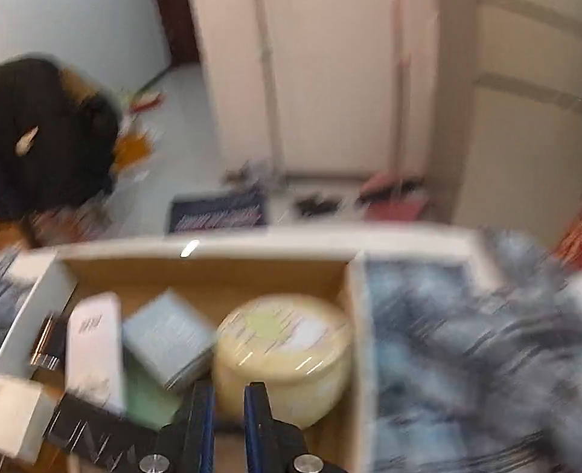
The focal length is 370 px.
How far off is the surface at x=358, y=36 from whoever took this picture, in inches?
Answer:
50.8 in.
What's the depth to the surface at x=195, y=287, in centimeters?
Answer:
I'd estimate 27.4 cm.
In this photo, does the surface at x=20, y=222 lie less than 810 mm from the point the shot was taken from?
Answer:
no
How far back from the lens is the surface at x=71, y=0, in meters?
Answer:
Maybe 2.049 m.
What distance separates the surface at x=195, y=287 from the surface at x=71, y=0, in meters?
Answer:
roughly 3.003 m
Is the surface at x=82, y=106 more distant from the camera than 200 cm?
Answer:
no
